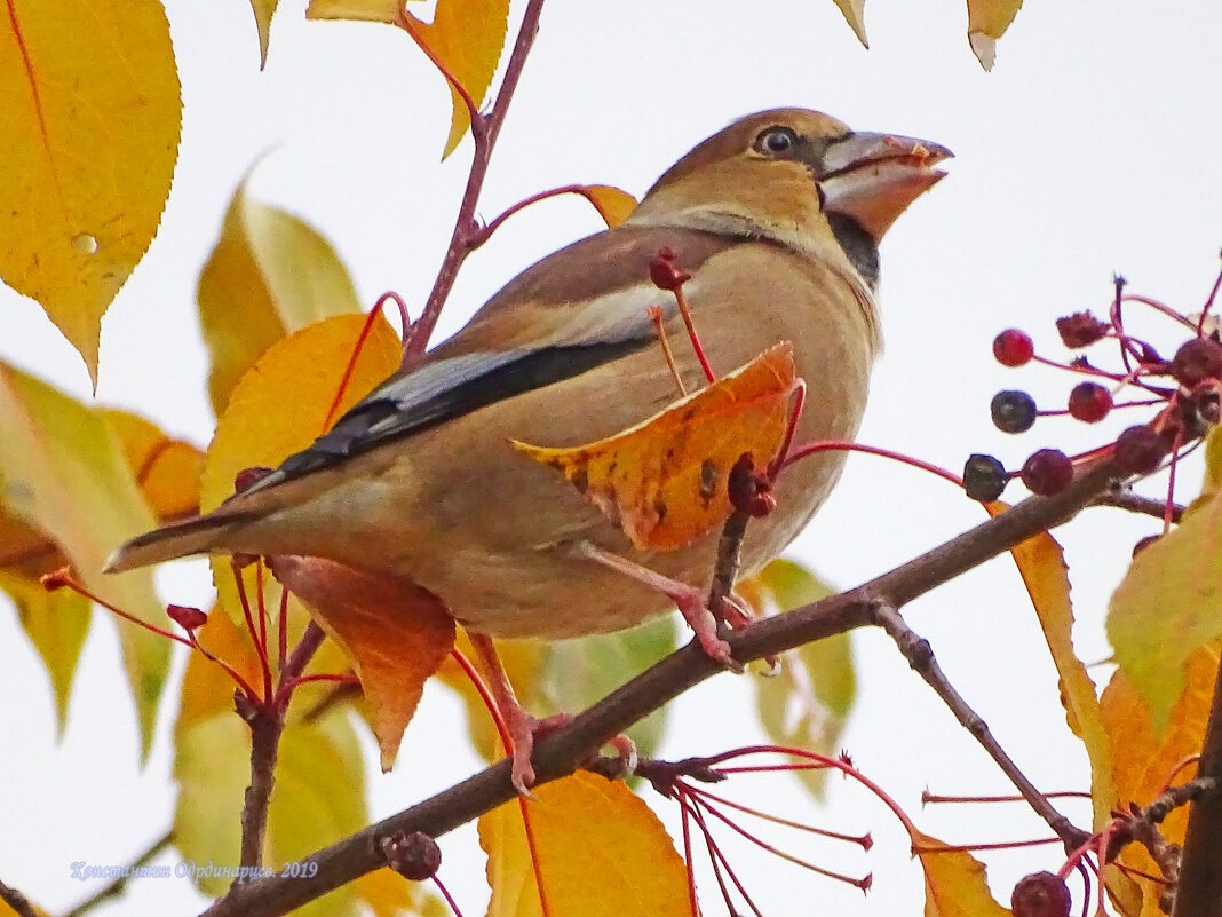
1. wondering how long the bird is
~19.2 cm
